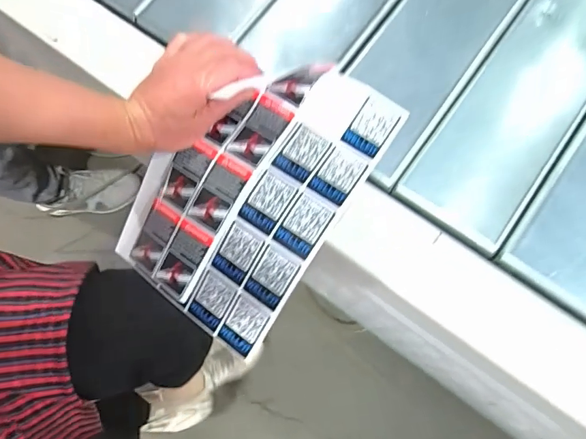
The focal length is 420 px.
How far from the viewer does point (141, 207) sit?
1.341 feet

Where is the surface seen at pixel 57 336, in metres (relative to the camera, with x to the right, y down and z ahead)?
(-0.213, 0.106, 0.383)

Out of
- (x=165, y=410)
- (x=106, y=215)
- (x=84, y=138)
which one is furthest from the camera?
(x=106, y=215)

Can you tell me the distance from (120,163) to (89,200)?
15.2 cm

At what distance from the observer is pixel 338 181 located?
363 mm

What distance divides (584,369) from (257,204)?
0.936 ft

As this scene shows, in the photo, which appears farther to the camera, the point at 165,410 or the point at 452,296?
the point at 165,410

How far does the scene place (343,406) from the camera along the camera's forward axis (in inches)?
42.58

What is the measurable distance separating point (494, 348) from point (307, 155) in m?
0.215

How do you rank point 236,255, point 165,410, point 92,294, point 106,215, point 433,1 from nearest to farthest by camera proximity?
1. point 236,255
2. point 433,1
3. point 92,294
4. point 165,410
5. point 106,215

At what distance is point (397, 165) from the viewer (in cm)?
36.7

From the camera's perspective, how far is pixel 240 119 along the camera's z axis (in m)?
0.380

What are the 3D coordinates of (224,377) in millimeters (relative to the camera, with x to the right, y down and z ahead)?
(-134, 308, 827)

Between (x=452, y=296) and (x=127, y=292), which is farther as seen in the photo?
(x=127, y=292)

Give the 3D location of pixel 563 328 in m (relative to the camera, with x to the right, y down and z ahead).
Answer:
(0.211, 0.085, 0.331)

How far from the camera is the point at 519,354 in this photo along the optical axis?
1.070ft

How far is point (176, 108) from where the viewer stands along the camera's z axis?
0.341m

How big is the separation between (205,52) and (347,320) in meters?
0.831

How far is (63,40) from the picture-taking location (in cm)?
41.2

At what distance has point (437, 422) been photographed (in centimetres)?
103.4

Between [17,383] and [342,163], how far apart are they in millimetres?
354

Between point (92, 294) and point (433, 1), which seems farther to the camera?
point (92, 294)

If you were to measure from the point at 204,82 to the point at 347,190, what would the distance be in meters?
0.145
